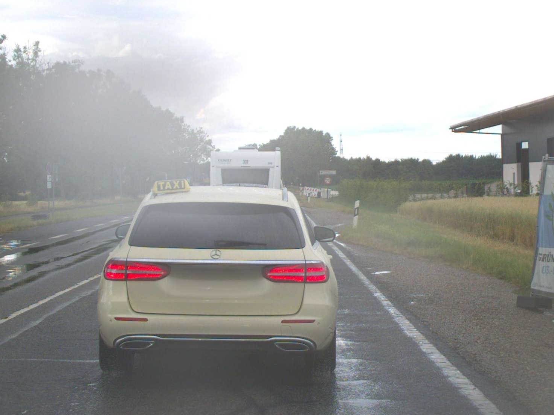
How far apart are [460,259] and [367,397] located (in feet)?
57.2

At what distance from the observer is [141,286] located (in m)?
8.99

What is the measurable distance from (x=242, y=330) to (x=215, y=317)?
0.22m

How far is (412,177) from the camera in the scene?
74038mm

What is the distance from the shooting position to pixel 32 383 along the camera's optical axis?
9.67 meters

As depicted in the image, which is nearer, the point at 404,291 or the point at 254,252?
the point at 254,252

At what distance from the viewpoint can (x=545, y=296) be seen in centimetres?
1703

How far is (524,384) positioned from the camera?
398 inches

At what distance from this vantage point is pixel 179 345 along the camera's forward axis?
352 inches

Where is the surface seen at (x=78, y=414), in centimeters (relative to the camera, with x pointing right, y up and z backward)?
(-131, -135, -851)

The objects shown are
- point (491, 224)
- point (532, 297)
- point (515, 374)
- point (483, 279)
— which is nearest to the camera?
point (515, 374)

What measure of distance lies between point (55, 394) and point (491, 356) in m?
4.49

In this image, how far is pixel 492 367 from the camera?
36.3 ft

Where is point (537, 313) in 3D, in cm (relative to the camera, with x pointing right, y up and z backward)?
(336, -136, -1667)

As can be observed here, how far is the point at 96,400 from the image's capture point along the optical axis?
29.0 ft

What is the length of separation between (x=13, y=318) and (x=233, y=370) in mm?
5979

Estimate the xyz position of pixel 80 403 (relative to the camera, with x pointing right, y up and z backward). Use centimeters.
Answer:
(-136, -135, -892)

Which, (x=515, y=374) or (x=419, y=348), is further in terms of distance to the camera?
(x=419, y=348)

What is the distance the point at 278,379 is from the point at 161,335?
863 mm

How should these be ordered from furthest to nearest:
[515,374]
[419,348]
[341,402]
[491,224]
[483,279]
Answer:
[491,224], [483,279], [419,348], [515,374], [341,402]

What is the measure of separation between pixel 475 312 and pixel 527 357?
402cm

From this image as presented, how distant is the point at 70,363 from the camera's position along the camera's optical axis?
10.9 m

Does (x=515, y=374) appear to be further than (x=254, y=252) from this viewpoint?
Yes
